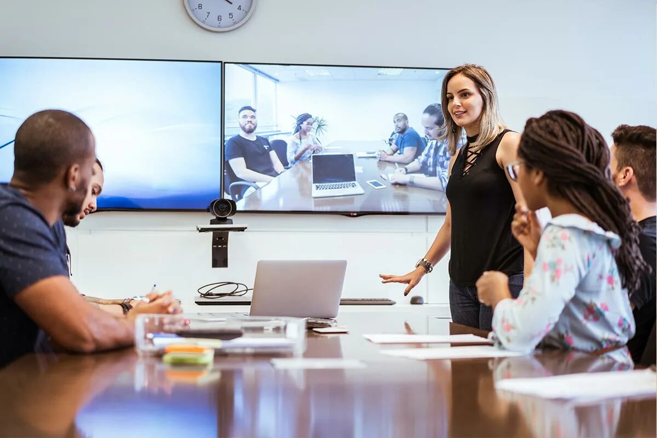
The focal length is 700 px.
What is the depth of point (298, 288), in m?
2.291
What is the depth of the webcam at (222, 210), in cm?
384.4
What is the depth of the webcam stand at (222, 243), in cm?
391.2
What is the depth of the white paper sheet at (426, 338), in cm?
168.2
